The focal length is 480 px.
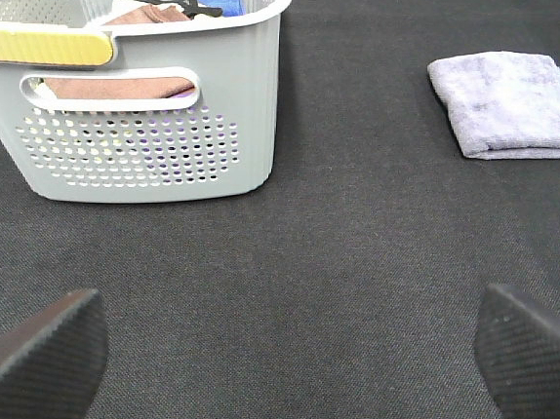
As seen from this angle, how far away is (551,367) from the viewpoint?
0.285ft

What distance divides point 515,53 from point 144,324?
0.520 metres

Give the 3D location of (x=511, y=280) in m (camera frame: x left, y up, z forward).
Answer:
(-0.189, -0.057, 0.393)

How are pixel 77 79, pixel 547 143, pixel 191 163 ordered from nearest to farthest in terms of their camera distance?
1. pixel 77 79
2. pixel 191 163
3. pixel 547 143

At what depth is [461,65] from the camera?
1.734 ft

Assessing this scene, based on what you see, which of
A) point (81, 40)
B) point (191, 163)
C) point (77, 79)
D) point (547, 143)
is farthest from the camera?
point (547, 143)

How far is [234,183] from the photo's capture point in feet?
1.392

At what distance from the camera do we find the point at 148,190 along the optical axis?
41.7cm

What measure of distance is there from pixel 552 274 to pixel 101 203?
389 millimetres

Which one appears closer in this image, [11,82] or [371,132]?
[11,82]

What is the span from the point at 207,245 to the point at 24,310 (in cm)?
14.3

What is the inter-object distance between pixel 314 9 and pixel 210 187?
14.14 inches

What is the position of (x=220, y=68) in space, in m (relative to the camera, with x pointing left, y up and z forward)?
(0.039, 0.093, 0.317)

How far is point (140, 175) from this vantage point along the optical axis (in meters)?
0.401

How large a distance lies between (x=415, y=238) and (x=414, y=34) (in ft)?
1.062

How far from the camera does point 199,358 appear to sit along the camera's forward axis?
352mm

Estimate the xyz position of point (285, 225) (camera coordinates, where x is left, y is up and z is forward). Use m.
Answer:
(-0.005, -0.014, 0.423)

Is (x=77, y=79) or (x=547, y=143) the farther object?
(x=547, y=143)

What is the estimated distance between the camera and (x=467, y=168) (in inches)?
18.50

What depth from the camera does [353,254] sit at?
0.405 m

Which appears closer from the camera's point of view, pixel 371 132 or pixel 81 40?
pixel 81 40

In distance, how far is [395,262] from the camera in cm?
40.1

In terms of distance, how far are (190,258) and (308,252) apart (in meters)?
0.098
